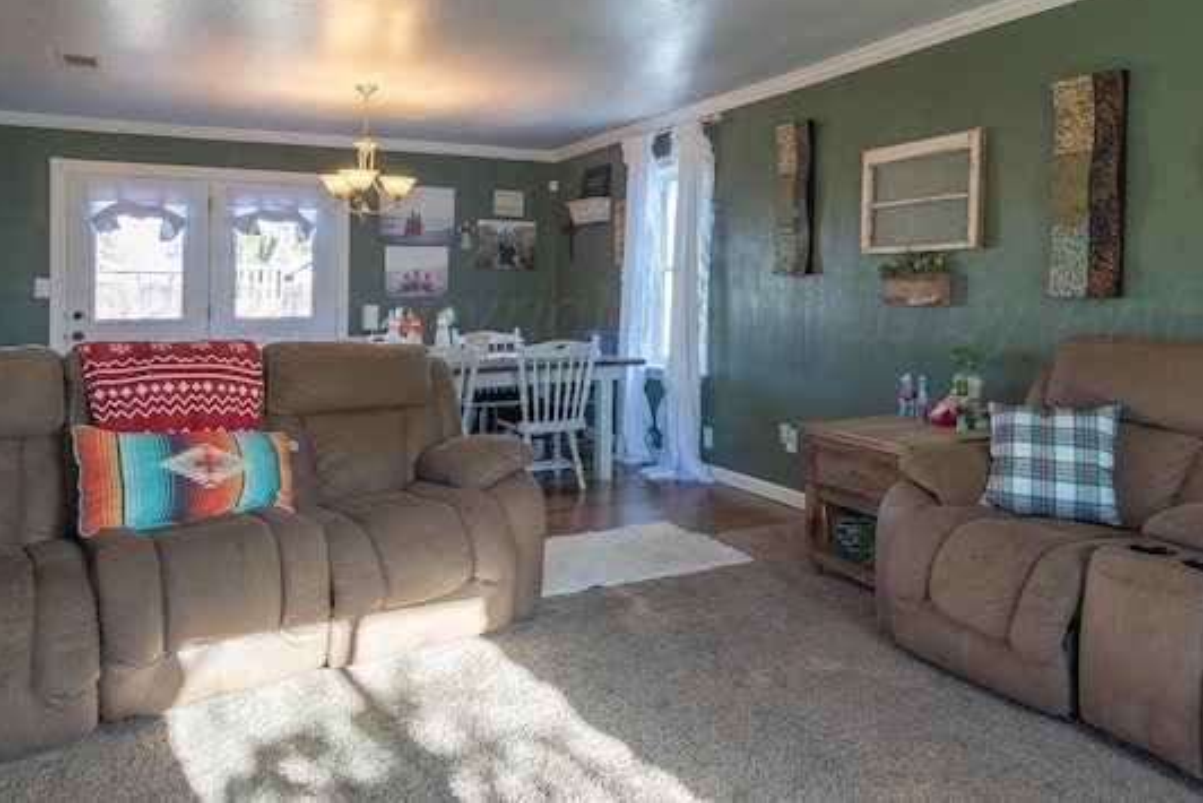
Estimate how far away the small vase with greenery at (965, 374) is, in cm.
366.8
